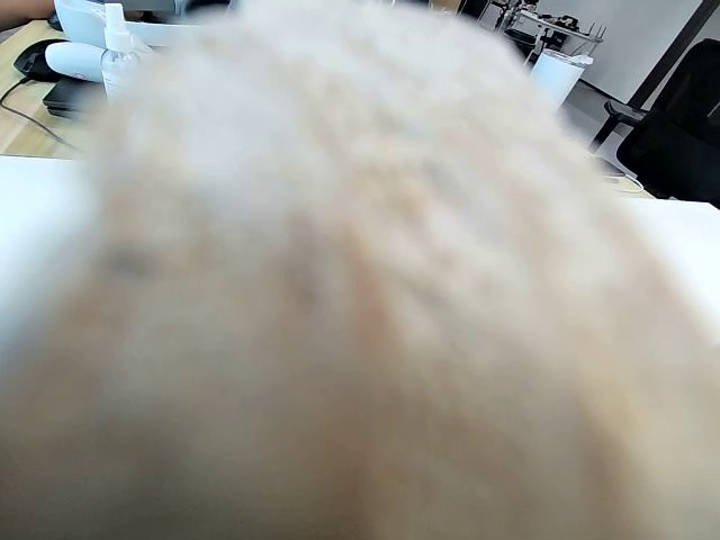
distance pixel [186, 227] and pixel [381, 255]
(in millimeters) Around 36 millimeters, point to point.
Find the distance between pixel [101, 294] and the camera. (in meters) 0.054 meters or so.
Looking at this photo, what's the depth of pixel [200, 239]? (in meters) I'd estimate 0.061 meters.
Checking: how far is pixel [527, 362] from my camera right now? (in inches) It's roughly 2.4 inches from the lens.
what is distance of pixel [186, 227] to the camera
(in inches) Maybe 2.5 inches.
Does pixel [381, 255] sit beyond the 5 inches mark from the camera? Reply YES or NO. NO
